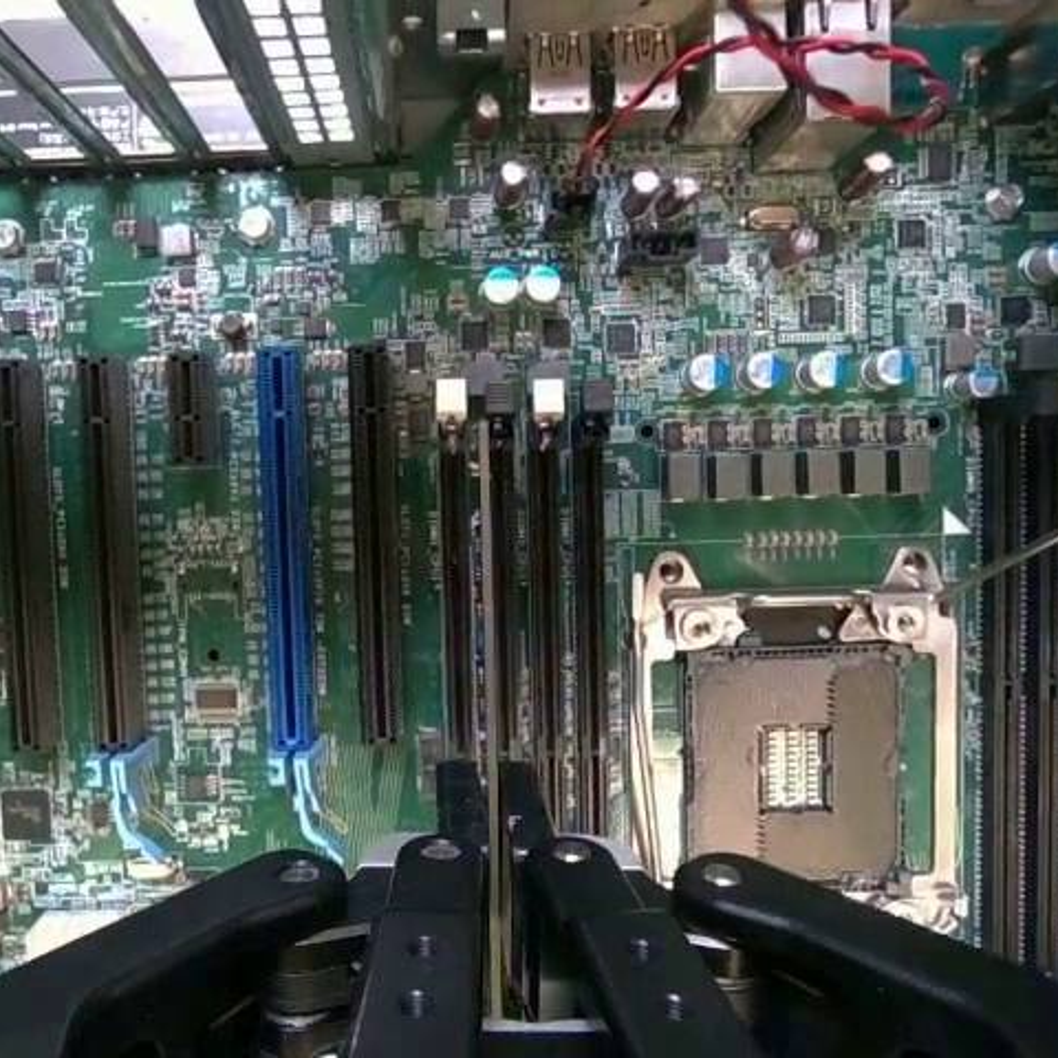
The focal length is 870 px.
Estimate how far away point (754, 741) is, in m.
0.20
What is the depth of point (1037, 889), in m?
0.20
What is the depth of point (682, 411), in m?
0.20
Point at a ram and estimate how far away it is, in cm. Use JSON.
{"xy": [488, 629], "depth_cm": 19.4}
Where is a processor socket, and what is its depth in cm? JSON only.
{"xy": [807, 748], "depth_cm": 20.1}
